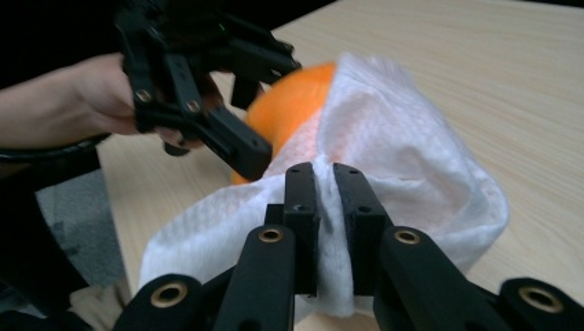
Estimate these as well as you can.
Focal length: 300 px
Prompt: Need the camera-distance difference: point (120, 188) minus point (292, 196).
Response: Around 23.6 centimeters, I think.

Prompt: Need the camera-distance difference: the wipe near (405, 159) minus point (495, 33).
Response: Around -26.5 centimeters, I think.

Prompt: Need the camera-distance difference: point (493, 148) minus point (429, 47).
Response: Around -13.7 centimeters, I think.

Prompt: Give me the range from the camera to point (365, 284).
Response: Point (365, 284) sits about 7.9 centimeters away.

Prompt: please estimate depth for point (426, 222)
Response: It's roughly 11.0 centimeters from the lens.

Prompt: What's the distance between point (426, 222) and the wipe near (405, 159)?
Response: Close to 2.5 centimeters.

